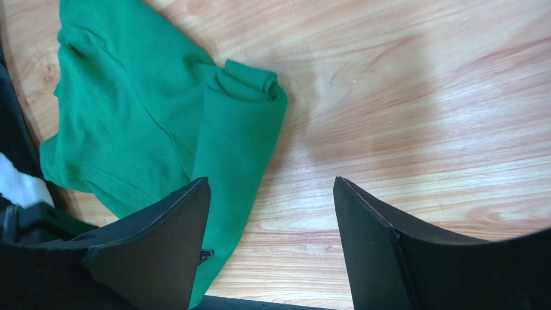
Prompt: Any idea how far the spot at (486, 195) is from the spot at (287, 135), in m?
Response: 0.129 metres

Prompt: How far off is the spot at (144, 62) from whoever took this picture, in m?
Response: 0.236 metres

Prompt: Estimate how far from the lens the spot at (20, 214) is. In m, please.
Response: 0.157 metres

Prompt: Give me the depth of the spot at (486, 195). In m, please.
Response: 0.161 metres

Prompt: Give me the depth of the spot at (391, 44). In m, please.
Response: 0.166 metres

